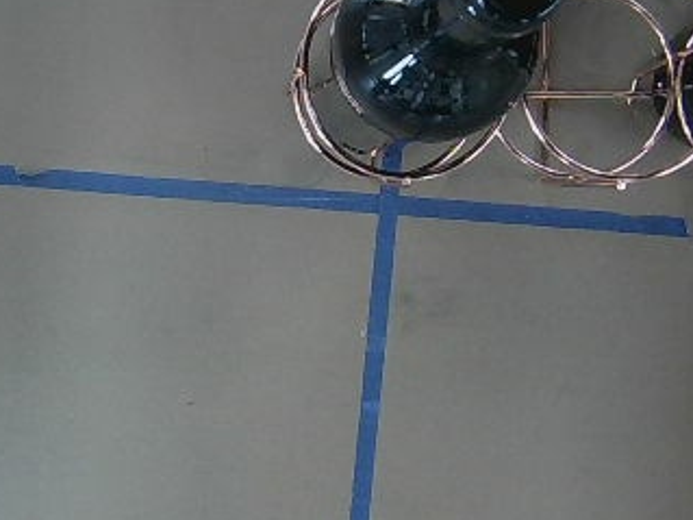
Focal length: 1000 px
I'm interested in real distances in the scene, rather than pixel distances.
Give an estimate of the distance between the spot at (337,172) and the spot at (38,388). Use a full sentence.
Answer: The Euclidean distance from the spot at (337,172) to the spot at (38,388) measures 18.9 centimeters.
Can you tell me which is farther away, the spot at (431,96) or the spot at (511,118)? Use a full sentence.
Answer: Between the spot at (431,96) and the spot at (511,118), the one lying at greater depth is the spot at (511,118).
How far is the spot at (337,172) from where the picture was taken? Use a full sentence.
Answer: In camera coordinates, the spot at (337,172) has a depth of 51.1 centimeters.
So is the spot at (38,388) further from the camera than 20 centimeters, would you say?
Answer: Yes.
How far into the scene is the spot at (342,438), counting from the camera? Use a full sentence.
Answer: Measured from the camera, the spot at (342,438) is 52.1 centimeters away.
Where along the depth axis is the spot at (622,453), counting from the camera? Use a full sentence.
Answer: From the lens, the spot at (622,453) is about 53.6 centimeters away.
